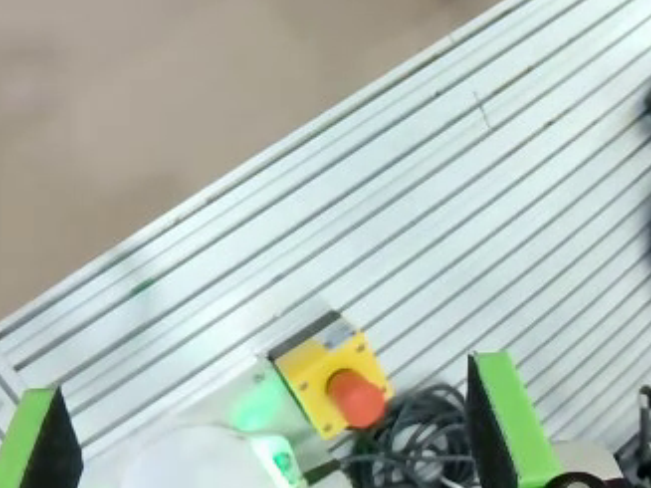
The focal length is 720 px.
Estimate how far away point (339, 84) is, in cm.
45.2
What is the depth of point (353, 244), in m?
0.63
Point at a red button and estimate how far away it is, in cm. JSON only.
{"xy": [361, 401], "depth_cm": 54.5}
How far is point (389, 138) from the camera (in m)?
0.62
